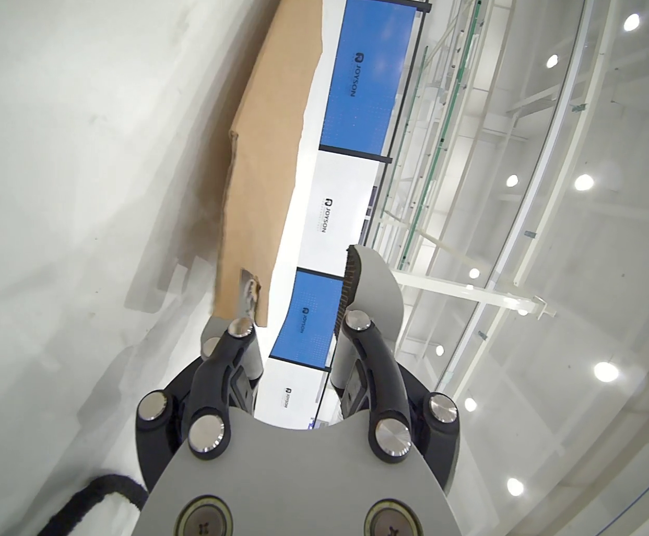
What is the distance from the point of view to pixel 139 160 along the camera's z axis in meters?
0.071

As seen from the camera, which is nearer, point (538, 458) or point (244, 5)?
point (244, 5)

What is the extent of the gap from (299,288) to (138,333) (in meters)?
3.257

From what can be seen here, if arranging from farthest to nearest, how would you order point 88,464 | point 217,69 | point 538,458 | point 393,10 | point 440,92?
point 440,92
point 538,458
point 393,10
point 217,69
point 88,464

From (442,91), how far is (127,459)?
16.226ft

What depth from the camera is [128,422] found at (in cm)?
9.1

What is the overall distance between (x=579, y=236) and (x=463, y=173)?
1834mm

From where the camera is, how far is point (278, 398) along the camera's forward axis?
13.053 feet

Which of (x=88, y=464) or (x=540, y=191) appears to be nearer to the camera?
(x=88, y=464)

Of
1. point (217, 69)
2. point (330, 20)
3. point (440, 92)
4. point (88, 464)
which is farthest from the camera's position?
point (440, 92)

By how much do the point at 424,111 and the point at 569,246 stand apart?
108.89 inches

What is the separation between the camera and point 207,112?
0.100 meters

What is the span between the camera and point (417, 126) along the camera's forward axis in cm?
393.4

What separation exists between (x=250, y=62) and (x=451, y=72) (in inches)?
192.99

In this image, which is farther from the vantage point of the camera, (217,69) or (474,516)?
(474,516)

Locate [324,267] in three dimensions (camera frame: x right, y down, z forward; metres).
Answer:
(-0.041, 0.000, 3.223)

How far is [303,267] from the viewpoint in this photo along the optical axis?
10.667ft

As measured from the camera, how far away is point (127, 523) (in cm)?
9.7

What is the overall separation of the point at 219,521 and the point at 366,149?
3103 millimetres

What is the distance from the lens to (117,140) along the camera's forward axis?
0.206 ft

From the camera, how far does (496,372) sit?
3686mm

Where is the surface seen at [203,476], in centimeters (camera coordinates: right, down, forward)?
(-2.6, 4.4, 5.0)

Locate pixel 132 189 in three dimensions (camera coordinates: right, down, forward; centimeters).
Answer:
(-5.9, -2.4, 7.2)
